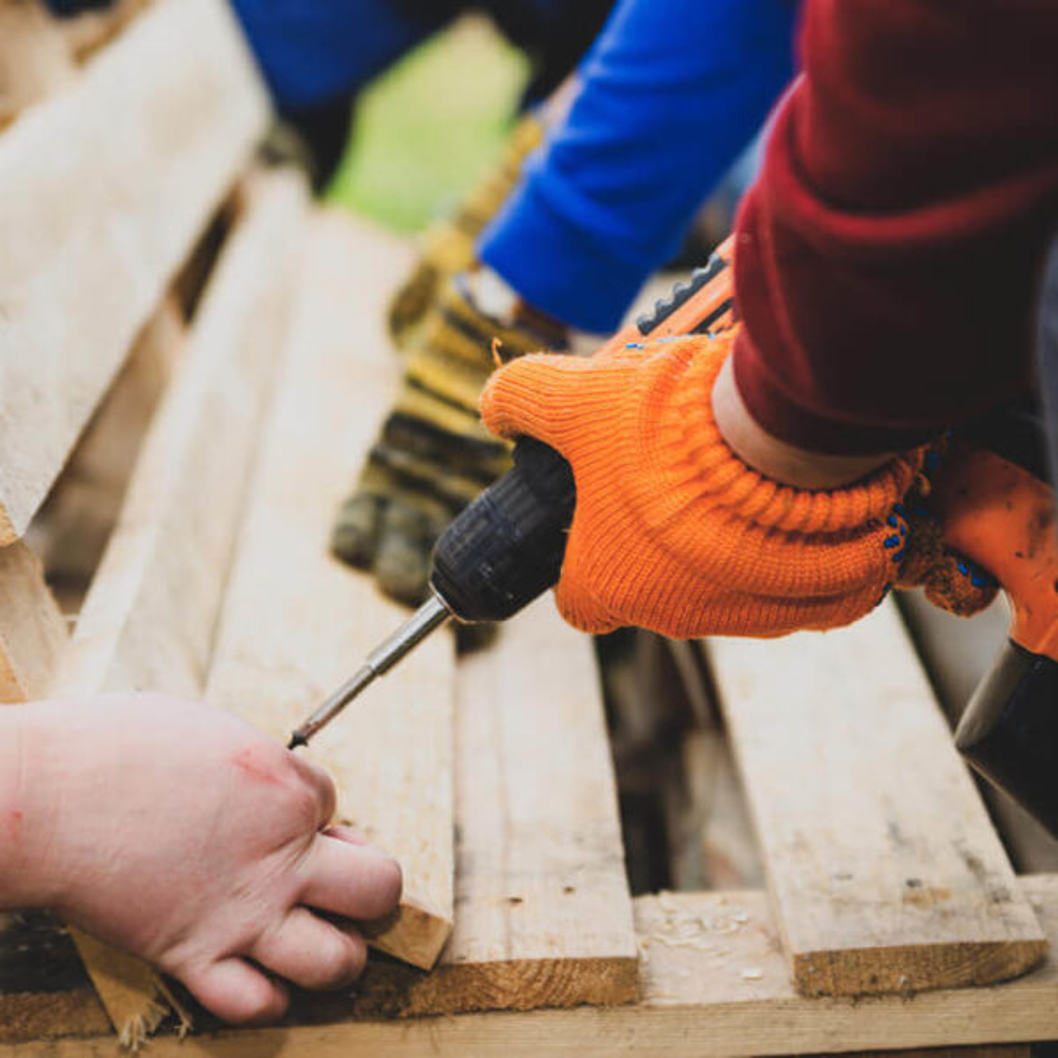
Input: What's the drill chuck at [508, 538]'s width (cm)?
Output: That'd be about 4.3 centimeters.
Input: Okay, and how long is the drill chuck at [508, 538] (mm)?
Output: close to 73 millimeters
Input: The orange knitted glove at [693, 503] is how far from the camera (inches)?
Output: 22.3 inches or so.
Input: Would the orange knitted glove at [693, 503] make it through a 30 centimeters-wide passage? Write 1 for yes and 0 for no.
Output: 1
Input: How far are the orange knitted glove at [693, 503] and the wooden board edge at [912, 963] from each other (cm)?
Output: My estimate is 22.5 centimeters.
